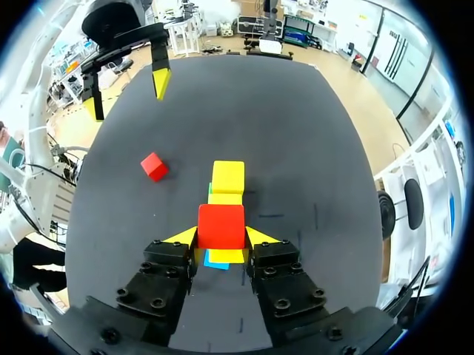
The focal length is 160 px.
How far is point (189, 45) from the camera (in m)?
1.862
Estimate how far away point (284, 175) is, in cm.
24.3
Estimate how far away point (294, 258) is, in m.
0.070
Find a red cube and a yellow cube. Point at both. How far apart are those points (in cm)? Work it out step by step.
Red cube: pixel (221, 222), depth: about 10.1 cm
Yellow cube: pixel (227, 173), depth: about 14.9 cm
Gap across the image: about 3.3 cm
Depth gap = 14.9 - 10.1 = 4.8 cm
Total distance = sqrt(gap across the image^2 + depth gap^2) = sqrt(3.3^2 + 4.8^2) = 5.8 cm
